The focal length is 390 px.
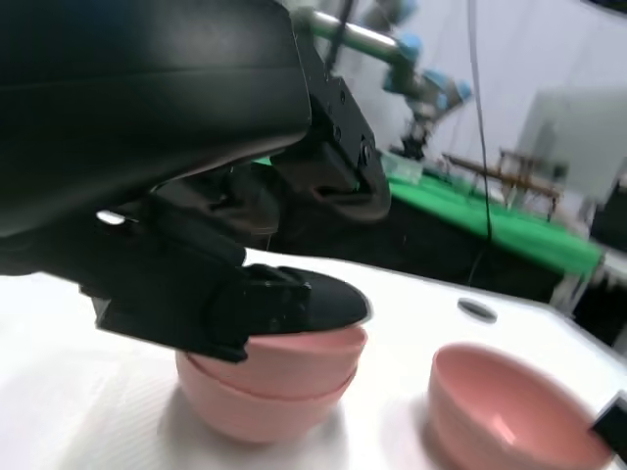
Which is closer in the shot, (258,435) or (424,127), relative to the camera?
(258,435)

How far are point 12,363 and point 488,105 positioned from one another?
2228mm

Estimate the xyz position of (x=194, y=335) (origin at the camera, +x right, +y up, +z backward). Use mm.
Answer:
(-31, -25, -98)

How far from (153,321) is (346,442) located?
0.221m

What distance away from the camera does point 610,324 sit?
1444 mm

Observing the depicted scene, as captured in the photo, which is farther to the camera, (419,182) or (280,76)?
(419,182)

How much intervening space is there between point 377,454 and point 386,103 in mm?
1979

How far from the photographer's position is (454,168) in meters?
1.495

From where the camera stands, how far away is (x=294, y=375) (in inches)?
7.78

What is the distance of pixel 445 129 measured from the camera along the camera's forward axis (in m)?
2.046

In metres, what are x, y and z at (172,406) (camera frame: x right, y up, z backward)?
(-0.094, -0.111, -0.248)

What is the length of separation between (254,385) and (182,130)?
0.164 metres

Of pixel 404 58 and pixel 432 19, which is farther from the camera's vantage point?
pixel 432 19

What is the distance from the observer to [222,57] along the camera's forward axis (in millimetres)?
67

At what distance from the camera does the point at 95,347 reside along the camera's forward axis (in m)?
0.277

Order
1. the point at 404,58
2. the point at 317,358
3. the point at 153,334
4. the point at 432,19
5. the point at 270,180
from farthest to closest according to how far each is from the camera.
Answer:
the point at 432,19 → the point at 404,58 → the point at 270,180 → the point at 317,358 → the point at 153,334

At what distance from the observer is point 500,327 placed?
21.74 inches

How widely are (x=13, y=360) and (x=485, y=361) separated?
344 mm

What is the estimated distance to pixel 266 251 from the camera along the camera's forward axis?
0.920 metres

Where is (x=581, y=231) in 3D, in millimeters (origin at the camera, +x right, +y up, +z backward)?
(1021, 14, -1494)

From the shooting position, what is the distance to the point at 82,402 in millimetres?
230

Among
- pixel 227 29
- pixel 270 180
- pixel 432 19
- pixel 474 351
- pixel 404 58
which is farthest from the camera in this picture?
pixel 432 19
